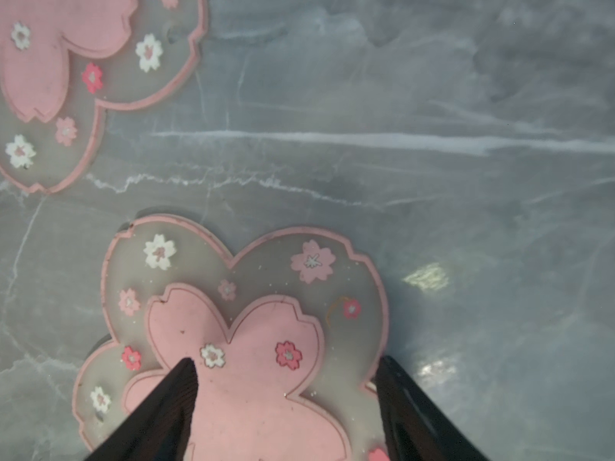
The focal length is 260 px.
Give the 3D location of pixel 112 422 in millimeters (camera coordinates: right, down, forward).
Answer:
(-94, 86, 118)

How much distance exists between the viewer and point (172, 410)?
0.075 metres

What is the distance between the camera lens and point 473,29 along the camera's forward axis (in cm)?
8.5

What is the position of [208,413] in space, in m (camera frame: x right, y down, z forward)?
(-0.044, 0.075, 0.111)

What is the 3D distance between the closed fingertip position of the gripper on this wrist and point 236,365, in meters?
0.024

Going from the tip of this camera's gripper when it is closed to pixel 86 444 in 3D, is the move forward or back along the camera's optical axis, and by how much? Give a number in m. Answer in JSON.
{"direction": "forward", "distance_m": 0.026}

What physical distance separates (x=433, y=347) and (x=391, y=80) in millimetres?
89

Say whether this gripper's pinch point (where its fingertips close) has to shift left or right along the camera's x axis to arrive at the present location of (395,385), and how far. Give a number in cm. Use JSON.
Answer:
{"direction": "right", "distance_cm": 3.6}

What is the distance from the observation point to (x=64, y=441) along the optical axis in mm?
123

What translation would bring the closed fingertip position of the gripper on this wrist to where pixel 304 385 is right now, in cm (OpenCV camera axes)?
(0.8, 1.0, 1.0)

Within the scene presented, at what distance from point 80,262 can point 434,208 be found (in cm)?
14.9

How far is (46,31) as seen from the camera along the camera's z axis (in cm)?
9.8

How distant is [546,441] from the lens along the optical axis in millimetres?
99

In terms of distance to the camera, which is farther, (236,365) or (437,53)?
(236,365)

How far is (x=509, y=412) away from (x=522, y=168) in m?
0.079

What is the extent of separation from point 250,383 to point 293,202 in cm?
7.3

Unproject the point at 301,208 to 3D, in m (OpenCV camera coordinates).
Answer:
(-0.003, -0.008, 0.097)

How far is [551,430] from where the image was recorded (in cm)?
9.8

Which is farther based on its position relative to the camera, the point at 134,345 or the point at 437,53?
the point at 134,345

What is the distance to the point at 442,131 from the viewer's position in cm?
9.0

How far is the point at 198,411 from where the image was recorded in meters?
0.111

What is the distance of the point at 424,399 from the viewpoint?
0.075m

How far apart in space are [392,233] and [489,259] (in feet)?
0.106

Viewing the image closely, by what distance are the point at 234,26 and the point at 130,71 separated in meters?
0.046
